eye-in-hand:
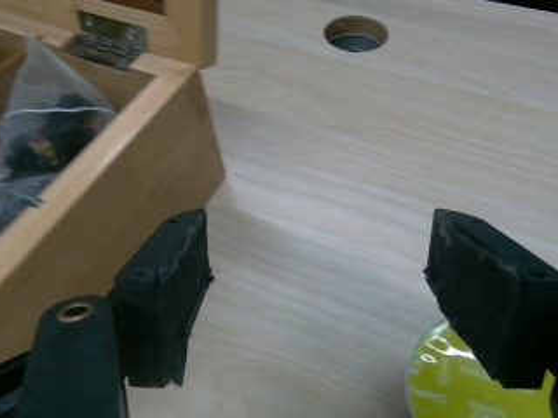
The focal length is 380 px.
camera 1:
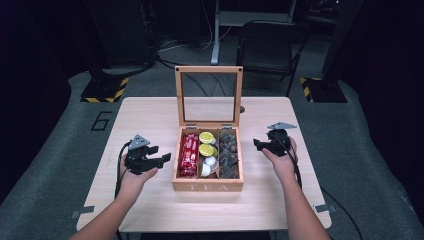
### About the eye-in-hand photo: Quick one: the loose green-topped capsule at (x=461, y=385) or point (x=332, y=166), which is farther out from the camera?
point (x=332, y=166)

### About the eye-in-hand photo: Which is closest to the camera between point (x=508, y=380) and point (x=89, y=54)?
point (x=508, y=380)

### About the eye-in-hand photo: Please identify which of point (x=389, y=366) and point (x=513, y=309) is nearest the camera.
point (x=513, y=309)

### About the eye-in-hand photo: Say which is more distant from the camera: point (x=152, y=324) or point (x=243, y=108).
point (x=243, y=108)

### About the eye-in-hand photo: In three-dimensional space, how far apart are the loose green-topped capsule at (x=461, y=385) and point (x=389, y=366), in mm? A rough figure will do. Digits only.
42

